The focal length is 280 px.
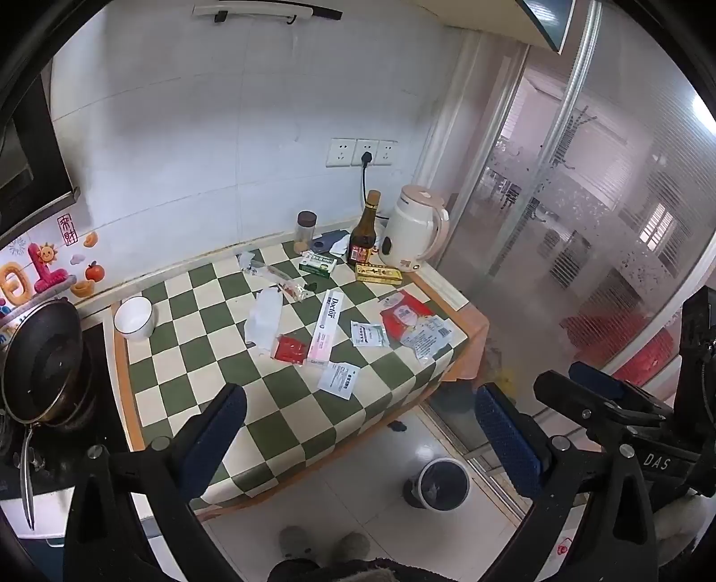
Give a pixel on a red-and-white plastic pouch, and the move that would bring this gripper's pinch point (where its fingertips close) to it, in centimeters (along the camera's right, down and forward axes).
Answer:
[405,316], offset (12.0, -0.5, 59.7)

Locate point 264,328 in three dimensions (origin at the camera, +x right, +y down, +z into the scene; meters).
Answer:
(-0.222, 0.053, 0.602)

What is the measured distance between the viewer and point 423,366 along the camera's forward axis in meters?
0.632

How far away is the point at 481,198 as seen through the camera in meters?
0.787

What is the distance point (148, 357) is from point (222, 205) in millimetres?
414

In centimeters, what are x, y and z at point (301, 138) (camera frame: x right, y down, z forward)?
(-15.5, -43.5, 60.7)

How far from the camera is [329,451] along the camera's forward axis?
1.796 ft

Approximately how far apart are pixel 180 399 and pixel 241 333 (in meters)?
0.210

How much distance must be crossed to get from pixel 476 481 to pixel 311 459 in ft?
3.673

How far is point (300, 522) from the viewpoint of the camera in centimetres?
86.4

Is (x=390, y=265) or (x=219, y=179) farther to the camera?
(x=390, y=265)

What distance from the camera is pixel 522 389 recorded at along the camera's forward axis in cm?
88.0

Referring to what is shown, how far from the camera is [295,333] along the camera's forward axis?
622mm

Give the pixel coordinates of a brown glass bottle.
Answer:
(364, 235)

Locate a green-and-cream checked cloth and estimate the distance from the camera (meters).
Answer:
(215,358), 0.523 meters

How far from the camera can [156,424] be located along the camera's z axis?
0.388 metres

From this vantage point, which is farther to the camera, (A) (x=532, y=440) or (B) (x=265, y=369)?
(B) (x=265, y=369)

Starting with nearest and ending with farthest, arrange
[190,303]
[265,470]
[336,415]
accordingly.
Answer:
[265,470], [336,415], [190,303]

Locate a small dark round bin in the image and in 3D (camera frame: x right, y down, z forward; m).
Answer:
(441,484), at (0.363, 0.806, 1.010)

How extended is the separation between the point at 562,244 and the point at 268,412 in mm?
867

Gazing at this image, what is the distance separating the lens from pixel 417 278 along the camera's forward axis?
2.814 feet

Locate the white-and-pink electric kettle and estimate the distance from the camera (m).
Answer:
(414, 235), 0.759 m
